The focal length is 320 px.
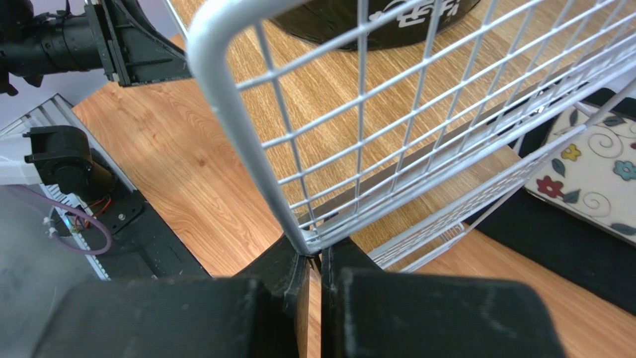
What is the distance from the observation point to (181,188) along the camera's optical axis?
0.58m

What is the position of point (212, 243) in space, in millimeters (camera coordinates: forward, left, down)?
(527, 167, 108)

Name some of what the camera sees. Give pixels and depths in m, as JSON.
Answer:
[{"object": "patterned plate", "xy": [597, 175], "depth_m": 0.488}]

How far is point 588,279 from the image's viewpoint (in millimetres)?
430

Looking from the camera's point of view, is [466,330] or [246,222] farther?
[246,222]

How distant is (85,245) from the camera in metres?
0.55

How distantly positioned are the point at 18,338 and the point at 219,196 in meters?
0.37

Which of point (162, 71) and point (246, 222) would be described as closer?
point (162, 71)

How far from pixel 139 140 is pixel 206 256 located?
29.5cm

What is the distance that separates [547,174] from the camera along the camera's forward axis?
496 mm

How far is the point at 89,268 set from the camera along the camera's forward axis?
0.53 metres

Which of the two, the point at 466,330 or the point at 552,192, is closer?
the point at 466,330

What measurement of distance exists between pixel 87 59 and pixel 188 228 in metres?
0.29

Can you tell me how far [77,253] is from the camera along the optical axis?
1.785 ft

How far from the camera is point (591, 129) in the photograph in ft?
1.71

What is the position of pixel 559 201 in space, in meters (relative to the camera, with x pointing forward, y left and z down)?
(0.471, -0.366, 0.035)

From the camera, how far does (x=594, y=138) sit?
0.52 meters

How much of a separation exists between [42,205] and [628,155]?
39.81 inches
